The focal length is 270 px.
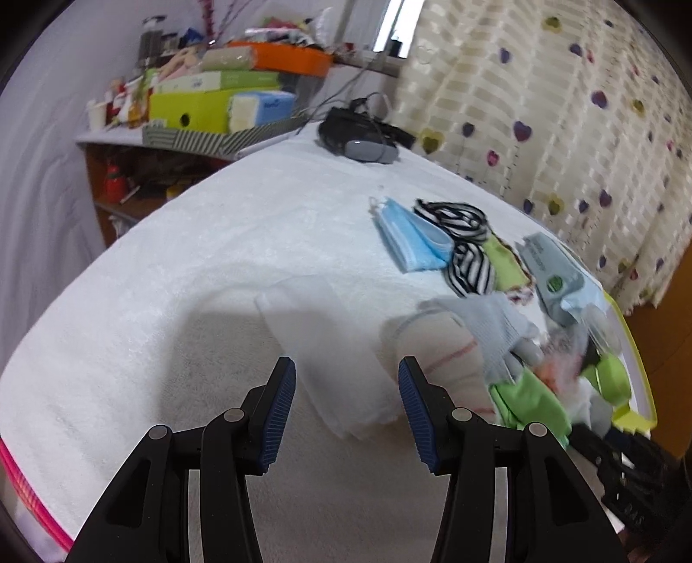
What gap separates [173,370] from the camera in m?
0.119

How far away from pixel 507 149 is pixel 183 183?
101.8 centimetres

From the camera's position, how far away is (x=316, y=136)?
1.538ft

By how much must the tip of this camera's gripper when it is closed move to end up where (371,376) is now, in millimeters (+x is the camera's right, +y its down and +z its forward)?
(15, 11, 15)

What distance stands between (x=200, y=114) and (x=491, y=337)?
48.8 cm

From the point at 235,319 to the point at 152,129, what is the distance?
0.453 metres

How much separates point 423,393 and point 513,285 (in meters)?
0.192

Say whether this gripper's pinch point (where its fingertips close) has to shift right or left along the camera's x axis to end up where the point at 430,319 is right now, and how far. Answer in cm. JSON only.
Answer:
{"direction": "right", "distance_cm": 4.7}

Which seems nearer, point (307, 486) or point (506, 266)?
point (307, 486)

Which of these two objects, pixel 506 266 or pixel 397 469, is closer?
pixel 397 469

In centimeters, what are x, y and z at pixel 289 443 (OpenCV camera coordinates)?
(-2.7, 7.3, 11.4)

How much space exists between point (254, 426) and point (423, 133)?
2.427 feet

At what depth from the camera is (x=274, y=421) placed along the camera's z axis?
82 mm

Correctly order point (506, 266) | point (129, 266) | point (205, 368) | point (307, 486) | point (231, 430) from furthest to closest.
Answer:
point (506, 266) → point (129, 266) → point (205, 368) → point (307, 486) → point (231, 430)

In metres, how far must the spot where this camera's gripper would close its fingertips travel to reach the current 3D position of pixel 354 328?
0.042

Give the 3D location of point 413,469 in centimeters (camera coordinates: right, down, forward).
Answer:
(3.6, 9.4, 11.7)

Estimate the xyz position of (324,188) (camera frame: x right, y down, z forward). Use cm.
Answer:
(-2.5, -12.7, 30.2)

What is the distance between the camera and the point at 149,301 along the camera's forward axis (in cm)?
14.1

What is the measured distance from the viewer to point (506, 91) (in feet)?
1.541

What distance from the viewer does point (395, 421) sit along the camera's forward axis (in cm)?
13.5

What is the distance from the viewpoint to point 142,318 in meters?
0.131

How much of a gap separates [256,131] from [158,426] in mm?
460

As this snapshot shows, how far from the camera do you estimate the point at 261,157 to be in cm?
33.1

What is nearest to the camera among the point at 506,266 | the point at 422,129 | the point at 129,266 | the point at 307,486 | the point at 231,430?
the point at 231,430

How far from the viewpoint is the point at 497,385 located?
0.160 m

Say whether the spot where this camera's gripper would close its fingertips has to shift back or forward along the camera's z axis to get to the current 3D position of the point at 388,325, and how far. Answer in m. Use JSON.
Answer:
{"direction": "forward", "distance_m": 0.052}
